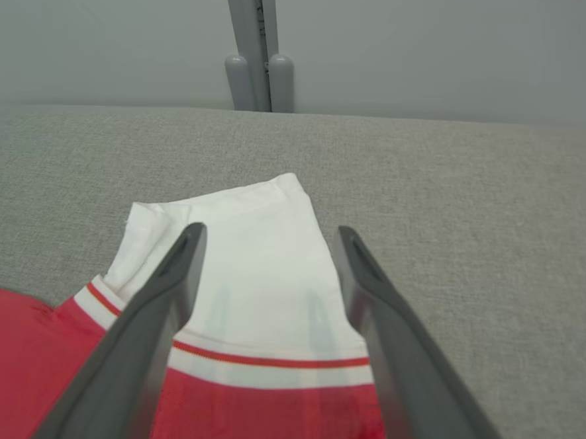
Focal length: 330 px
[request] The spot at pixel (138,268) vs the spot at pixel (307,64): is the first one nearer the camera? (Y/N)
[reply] Y
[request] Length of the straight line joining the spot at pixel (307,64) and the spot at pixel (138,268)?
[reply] 16.8 inches
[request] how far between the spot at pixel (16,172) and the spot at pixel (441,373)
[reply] 11.9 inches
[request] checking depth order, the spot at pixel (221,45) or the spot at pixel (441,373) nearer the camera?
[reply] the spot at pixel (441,373)
